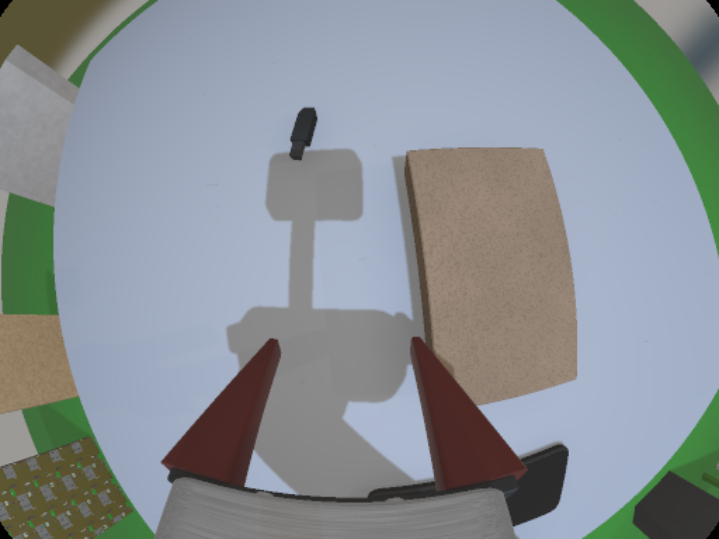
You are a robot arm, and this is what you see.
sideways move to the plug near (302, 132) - 3.1 centimetres to the left
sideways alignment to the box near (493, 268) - 7.6 centimetres to the right
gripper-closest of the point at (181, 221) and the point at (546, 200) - the point at (546, 200)
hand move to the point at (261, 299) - 5.6 centimetres to the left, 0.2 centimetres up, 4.1 centimetres forward
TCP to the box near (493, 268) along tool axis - 1.1 centimetres
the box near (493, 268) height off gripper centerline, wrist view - 3.9 centimetres up
